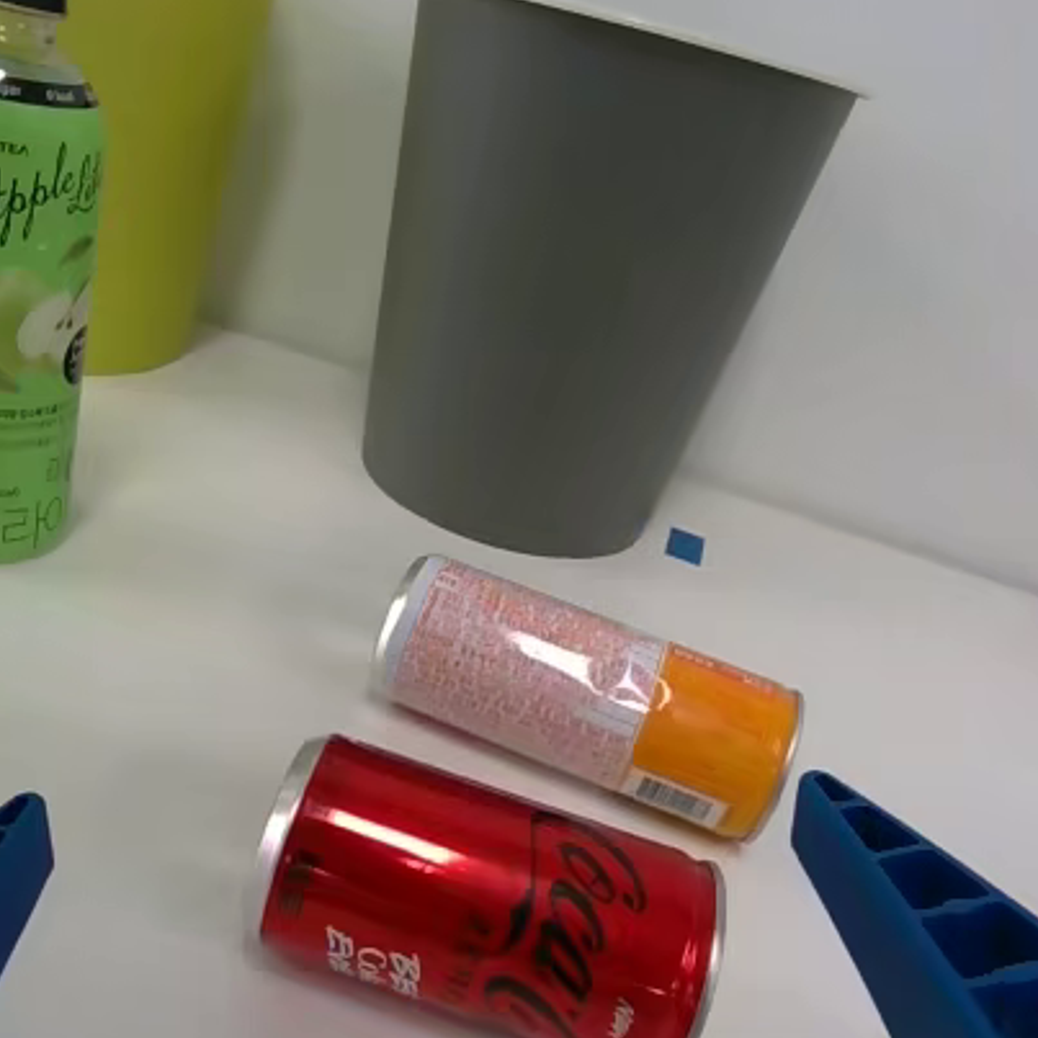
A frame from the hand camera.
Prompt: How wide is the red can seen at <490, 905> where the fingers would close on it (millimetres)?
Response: 53 millimetres

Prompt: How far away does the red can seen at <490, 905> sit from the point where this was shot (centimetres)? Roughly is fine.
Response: 22 centimetres

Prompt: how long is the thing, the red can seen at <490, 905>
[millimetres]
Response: 105 millimetres

